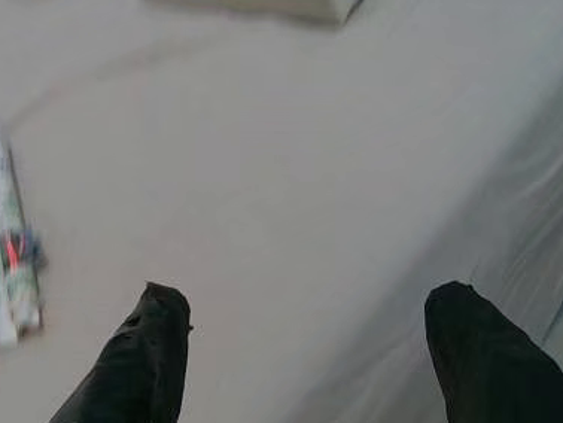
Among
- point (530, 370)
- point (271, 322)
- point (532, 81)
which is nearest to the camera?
point (530, 370)

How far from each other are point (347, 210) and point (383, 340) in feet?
0.188

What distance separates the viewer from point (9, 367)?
0.801 ft

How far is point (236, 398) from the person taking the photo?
0.735 ft

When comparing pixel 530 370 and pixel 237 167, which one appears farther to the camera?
pixel 237 167

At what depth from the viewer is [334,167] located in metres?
0.280

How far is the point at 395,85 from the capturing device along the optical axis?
304 mm

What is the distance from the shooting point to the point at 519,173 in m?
0.287

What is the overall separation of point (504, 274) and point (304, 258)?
0.368 ft

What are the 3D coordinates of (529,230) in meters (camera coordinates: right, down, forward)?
(0.122, 0.010, 0.306)

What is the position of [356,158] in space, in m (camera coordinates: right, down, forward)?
(0.034, -0.024, 0.282)

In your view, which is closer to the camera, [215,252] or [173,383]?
[173,383]

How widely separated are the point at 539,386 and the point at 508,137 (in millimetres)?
228

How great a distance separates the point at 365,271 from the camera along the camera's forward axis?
0.251 m

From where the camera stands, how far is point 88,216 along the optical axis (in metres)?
0.287

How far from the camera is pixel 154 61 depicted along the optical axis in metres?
0.352

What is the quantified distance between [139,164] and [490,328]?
0.240 meters

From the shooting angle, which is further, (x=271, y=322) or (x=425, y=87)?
(x=425, y=87)

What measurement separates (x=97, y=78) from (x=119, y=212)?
10.9 cm

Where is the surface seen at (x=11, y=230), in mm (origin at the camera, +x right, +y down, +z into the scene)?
(-132, 9, 290)

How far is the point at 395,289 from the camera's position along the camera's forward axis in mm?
252

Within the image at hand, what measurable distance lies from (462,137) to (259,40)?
5.00 inches

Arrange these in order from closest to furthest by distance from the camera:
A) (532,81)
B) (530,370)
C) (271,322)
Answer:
(530,370) < (271,322) < (532,81)
